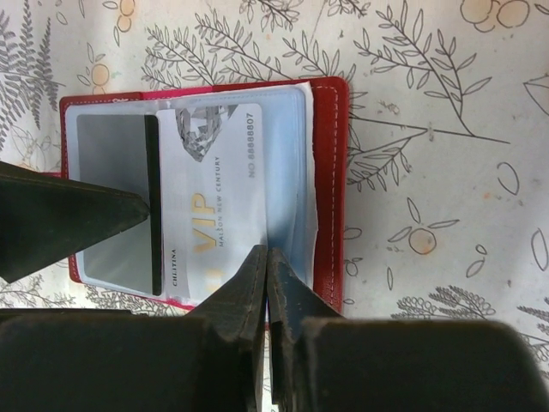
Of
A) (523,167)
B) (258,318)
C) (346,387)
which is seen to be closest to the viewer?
(346,387)

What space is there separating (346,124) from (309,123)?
1.4cm

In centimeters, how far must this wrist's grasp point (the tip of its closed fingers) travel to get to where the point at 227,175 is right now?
3.7

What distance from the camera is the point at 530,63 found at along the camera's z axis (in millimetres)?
112

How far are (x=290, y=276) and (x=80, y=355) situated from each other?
7.9cm

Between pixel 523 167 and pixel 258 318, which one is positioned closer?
pixel 258 318

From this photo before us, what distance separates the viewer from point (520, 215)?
0.118m

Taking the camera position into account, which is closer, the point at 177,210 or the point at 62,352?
the point at 62,352

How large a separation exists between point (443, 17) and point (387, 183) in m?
0.057

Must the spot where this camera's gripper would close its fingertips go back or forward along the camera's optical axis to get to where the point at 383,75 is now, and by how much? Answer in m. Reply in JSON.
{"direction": "back", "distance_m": 0.018}

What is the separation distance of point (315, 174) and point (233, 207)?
37 mm

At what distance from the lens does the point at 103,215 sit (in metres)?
0.165

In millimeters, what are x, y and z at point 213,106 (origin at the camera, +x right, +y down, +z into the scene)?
(-26, -41, 155)

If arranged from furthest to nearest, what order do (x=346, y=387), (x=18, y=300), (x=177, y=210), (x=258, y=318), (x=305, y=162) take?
(x=18, y=300)
(x=177, y=210)
(x=305, y=162)
(x=258, y=318)
(x=346, y=387)

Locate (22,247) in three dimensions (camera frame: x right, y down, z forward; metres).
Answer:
(-0.112, 0.019, 0.162)

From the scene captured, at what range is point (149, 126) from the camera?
171 mm

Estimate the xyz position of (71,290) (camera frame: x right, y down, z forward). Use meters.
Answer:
(-0.124, 0.052, 0.223)

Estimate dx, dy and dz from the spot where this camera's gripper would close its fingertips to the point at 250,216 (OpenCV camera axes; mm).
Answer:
(-7, -16, 4)

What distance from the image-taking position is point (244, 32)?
0.498 ft

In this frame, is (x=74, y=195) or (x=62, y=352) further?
(x=74, y=195)

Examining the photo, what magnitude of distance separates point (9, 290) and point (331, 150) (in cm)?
24.9

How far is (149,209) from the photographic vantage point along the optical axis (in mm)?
175

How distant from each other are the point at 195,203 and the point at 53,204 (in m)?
0.059

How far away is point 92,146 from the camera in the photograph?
0.188 m

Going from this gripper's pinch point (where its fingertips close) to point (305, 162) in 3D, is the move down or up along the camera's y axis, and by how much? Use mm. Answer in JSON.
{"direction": "up", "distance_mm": 36}

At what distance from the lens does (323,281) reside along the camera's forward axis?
0.486 feet

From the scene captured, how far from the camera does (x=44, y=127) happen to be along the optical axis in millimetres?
214
